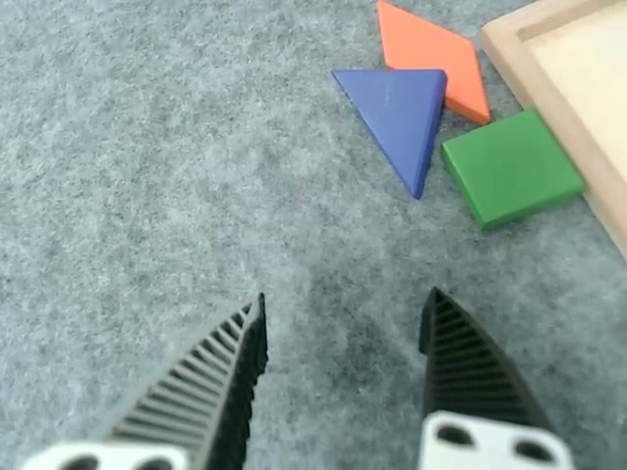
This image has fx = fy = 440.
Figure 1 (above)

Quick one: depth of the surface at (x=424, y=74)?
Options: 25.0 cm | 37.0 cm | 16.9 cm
16.9 cm
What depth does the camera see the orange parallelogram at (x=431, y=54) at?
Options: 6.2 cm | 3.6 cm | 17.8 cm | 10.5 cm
17.8 cm
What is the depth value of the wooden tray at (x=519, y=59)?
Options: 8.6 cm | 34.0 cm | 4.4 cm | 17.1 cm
17.1 cm
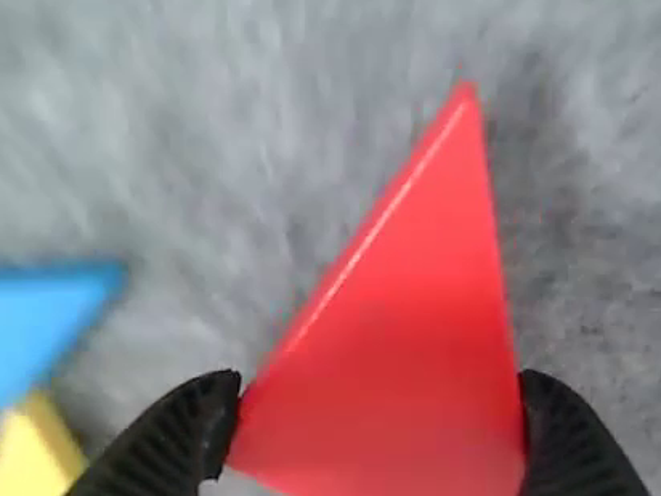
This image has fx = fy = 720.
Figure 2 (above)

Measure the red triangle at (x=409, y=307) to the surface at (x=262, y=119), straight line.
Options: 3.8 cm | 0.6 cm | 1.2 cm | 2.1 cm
3.8 cm
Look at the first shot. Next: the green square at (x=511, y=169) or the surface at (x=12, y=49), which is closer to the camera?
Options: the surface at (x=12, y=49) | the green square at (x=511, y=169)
the green square at (x=511, y=169)
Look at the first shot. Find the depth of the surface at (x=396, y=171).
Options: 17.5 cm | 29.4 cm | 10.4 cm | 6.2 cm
17.5 cm
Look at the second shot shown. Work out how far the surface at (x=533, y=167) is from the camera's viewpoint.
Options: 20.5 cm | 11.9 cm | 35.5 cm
11.9 cm
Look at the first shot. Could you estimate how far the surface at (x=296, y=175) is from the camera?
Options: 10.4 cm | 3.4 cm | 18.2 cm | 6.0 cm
18.2 cm
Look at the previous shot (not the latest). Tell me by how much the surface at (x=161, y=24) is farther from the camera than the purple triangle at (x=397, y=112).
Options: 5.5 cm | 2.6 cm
5.5 cm
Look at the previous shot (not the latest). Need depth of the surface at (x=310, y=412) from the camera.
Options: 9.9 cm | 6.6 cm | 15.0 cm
15.0 cm
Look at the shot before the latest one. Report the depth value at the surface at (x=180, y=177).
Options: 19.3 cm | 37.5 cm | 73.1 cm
19.3 cm
